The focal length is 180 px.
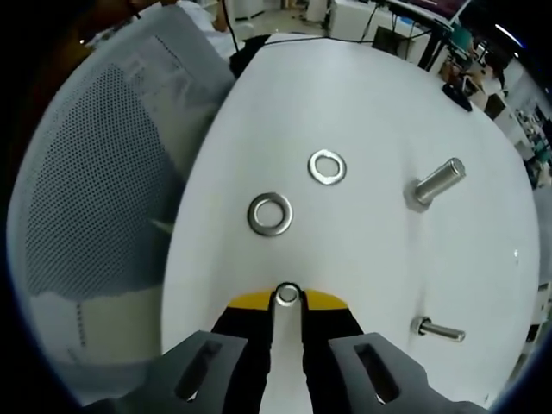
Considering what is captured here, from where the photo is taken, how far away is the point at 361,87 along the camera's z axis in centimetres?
19.5

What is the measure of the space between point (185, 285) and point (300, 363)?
0.11 m

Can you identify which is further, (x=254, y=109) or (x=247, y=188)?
(x=254, y=109)

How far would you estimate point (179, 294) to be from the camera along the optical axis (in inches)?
4.89

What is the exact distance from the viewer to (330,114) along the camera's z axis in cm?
17.6

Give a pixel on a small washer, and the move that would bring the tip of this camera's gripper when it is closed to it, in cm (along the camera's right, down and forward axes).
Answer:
(286,294), offset (-0.1, -0.1, -0.1)

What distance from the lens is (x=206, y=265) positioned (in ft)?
0.43

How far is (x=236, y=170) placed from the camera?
0.16 m

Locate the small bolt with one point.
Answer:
[438,329]

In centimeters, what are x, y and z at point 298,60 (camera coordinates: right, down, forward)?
(2.7, -24.0, 21.9)

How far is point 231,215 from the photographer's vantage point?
0.14 m

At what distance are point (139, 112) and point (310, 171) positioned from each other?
0.18 metres

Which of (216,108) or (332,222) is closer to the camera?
(332,222)

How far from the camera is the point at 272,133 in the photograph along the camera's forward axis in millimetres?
168

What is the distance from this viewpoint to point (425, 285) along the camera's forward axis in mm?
119

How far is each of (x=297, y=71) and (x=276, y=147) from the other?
0.15 m

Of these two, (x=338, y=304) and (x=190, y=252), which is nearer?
(x=338, y=304)

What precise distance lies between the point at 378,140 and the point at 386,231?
9.8cm

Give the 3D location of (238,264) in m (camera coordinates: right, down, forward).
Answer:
(-0.033, 0.040, 0.132)
